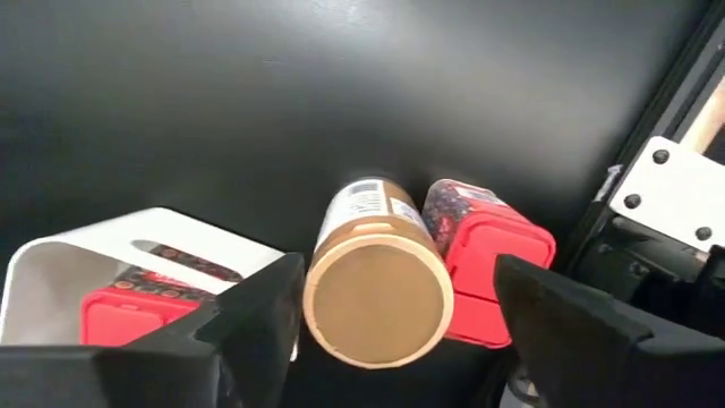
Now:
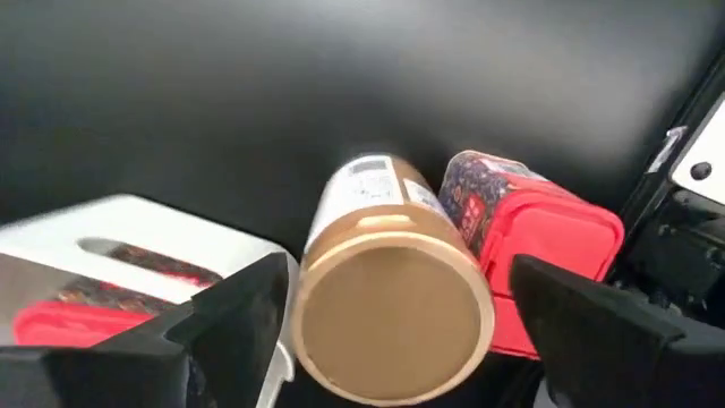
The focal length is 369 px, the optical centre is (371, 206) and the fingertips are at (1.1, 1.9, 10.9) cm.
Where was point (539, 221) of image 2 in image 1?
[490, 236]
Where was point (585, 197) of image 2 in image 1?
[532, 220]
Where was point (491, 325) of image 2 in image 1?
[449, 308]
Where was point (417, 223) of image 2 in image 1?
[398, 229]
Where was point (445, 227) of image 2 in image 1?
[421, 234]
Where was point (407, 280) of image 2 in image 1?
[390, 270]
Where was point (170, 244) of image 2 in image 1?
[199, 247]
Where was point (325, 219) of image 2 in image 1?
[329, 227]
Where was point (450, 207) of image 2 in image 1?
[429, 225]
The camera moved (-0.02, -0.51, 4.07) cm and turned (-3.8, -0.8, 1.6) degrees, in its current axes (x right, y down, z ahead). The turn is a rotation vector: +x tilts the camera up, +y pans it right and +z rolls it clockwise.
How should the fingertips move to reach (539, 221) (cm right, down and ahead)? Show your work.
In image 1: (490, 236)
Lens distortion: small
With the camera's turn undone = (490, 236) rotated by (3.8, 0.8, -1.6) degrees = (496, 208)
Parallax in x = 496 - 539 = -43 px
Pixels from centre = 496 - 371 = 125 px
Depth = (focal length * move right - pixels from centre * move ahead) / parallax = (369 * (-0.02) - 125 * 4.07) / (-43) = (-7.38 - 508.75) / (-43) = -516.13 / (-43) = 12.0 cm
Right of the camera = (x - centre x) * depth / focal length = (539 - 371) * 12.0 / 369 = 5.5 cm
Down from the camera = (y - centre y) * depth / focal length = (221 - 206) * 12.0 / 369 = 0.5 cm
Offset = (right, down, depth) - fingertips = (5.5, 0.5, 12.0) - (1.1, 1.9, 10.9) = (4.4, -1.4, 1.1) cm
Would closing now pinch that exact spot? maybe
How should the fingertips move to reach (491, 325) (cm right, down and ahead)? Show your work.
In image 1: (449, 308)
Lens distortion: small
With the camera's turn undone = (449, 308) rotated by (3.8, 0.8, -1.6) degrees = (456, 280)
Parallax in y = 280 - 325 = -45 px
Pixels from centre = 280 - 206 = 74 px
Depth = (focal length * move down - pixels from centre * move ahead) / parallax = (369 * (-0.51) - 74 * 4.07) / (-45) = (-188.19 - 301.18) / (-45) = -489.37 / (-45) = 10.9 cm
Right of the camera = (x - centre x) * depth / focal length = (491 - 371) * 10.9 / 369 = 3.5 cm
Down from the camera = (y - centre y) * depth / focal length = (325 - 206) * 10.9 / 369 = 3.5 cm
Offset = (right, down, depth) - fingertips = (3.5, 3.5, 10.9) - (1.1, 1.9, 10.9) = (2.4, 1.6, 0.0) cm
Would closing now pinch that exact spot? maybe
